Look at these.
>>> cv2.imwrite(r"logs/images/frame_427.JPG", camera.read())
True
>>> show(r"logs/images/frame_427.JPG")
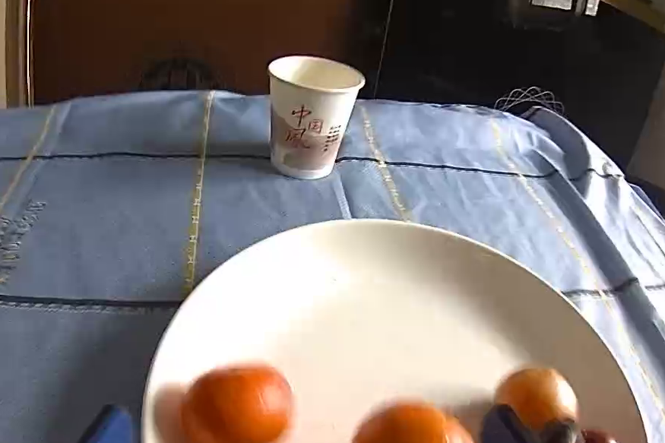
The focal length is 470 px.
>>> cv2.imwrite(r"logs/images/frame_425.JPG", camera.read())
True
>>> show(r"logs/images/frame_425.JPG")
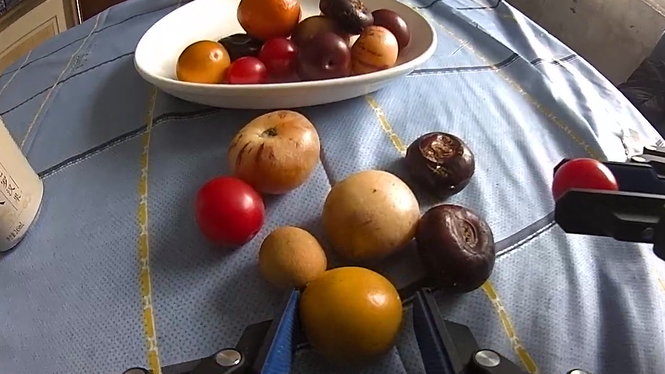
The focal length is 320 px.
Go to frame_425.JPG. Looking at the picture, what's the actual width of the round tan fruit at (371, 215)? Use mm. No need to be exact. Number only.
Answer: 44
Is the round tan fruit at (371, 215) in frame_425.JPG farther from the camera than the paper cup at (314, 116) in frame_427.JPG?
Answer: nope
